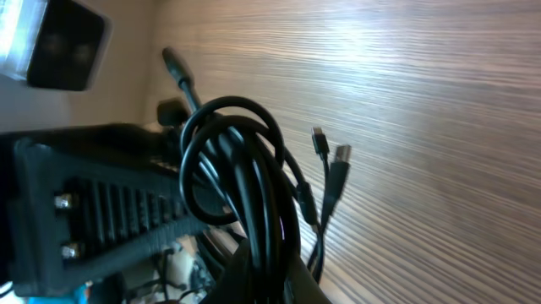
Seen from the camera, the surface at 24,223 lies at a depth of 4 inches.
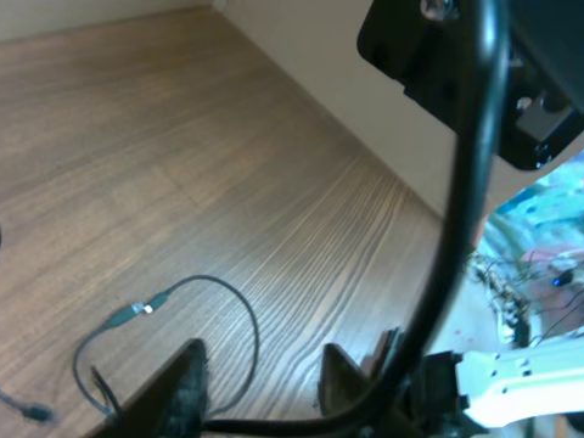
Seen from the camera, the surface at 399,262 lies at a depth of 30 inches.
